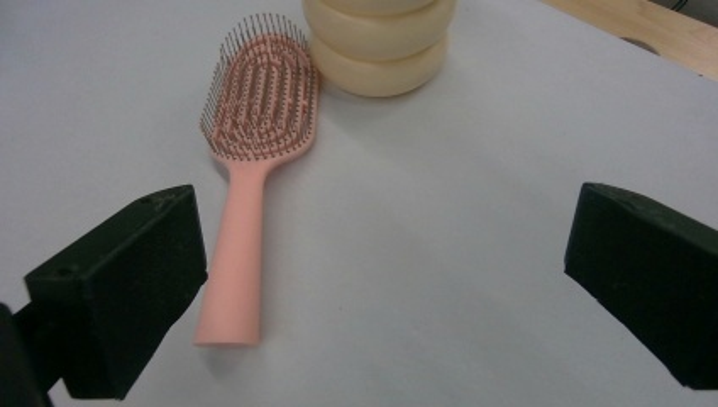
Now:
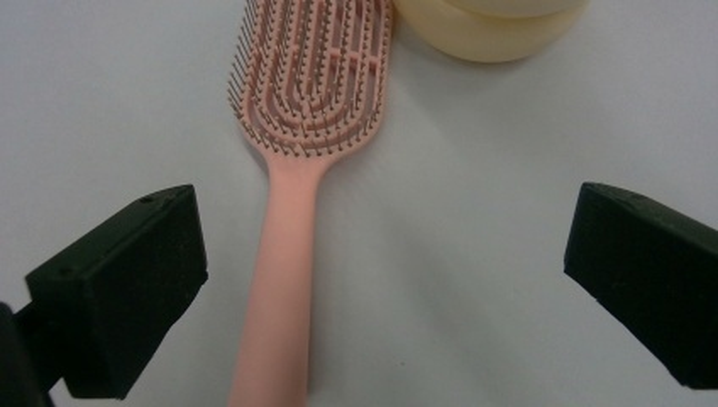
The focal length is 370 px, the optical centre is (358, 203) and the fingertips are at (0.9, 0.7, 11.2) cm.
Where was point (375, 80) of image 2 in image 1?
[306, 114]
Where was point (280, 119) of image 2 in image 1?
[237, 141]
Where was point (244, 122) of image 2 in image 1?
[212, 146]
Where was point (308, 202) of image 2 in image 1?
[257, 188]
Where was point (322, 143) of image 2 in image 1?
[268, 152]
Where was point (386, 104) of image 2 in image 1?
[317, 129]
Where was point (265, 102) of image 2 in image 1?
[227, 133]
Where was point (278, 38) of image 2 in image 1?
[238, 96]
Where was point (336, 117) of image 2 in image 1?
[278, 137]
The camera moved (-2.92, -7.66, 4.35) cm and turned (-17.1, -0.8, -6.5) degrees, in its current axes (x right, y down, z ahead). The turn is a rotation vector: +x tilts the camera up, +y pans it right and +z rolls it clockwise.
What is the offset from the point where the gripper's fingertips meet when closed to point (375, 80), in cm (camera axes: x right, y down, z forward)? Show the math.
Match in image 1: (306, 114)
Lens distortion: small
Without the rotation = (306, 114) rotated by (17.1, 0.8, 6.5) degrees = (323, -22)
Shift in y = -22 - 80 = -102 px
Pixels from centre = -22 - 203 = -225 px
Depth = (focal length × move down - pixels from centre × move ahead) / shift = (370 × (-7.66) - (-225) × 4.35) / (-102) = (-2834.2 - (-978.75)) / (-102) = -1855.45 / (-102) = 18.2 cm
Right of the camera = (x - centre x) × depth / focal length = (375 - 358) × 18.2 / 370 = 0.8 cm
Down from the camera = (y - centre y) × depth / focal length = (80 - 203) × 18.2 / 370 = -6.1 cm
Offset = (right, down, depth) - fingertips = (0.8, -6.1, 18.2) - (0.9, 0.7, 11.2) = (-0.1, -6.8, 7.0) cm
Between the fingers? no
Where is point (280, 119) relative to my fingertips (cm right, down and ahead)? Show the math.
Match in image 1: (237, 141)
Lens distortion: small
Without the rotation = (237, 141) rotated by (17.1, 0.8, 6.5) degrees = (245, 3)
Shift in y = 3 - 119 = -116 px
Pixels from centre = 3 - 203 = -200 px
Depth = (focal length × move down - pixels from centre × move ahead) / shift = (370 × (-7.66) - (-200) × 4.35) / (-116) = (-2834.2 - (-870)) / (-116) = -1964.2 / (-116) = 16.9 cm
Right of the camera = (x - centre x) × depth / focal length = (280 - 358) × 16.9 / 370 = -3.6 cm
Down from the camera = (y - centre y) × depth / focal length = (119 - 203) × 16.9 / 370 = -3.8 cm
Offset = (right, down, depth) - fingertips = (-3.6, -3.8, 16.9) - (0.9, 0.7, 11.2) = (-4.5, -4.5, 5.7) cm
Between the fingers? no
